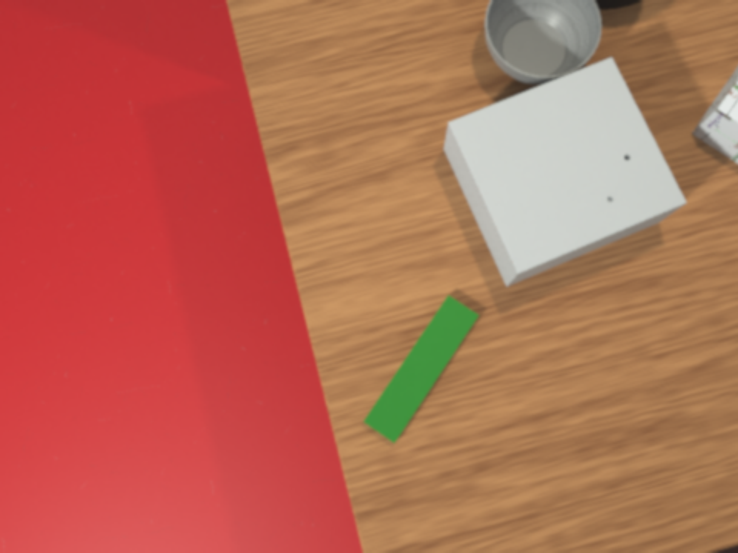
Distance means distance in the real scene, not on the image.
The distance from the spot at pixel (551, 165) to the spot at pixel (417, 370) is 200 mm.
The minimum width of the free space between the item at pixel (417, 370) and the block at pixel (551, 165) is 36 mm.
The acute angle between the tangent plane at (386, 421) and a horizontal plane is 0°.
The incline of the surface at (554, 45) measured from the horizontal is 0°.
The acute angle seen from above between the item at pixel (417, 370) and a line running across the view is 55°.
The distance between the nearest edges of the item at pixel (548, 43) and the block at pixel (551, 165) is 5 mm.
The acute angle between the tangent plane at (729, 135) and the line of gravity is 0°.
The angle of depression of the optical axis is 79°.
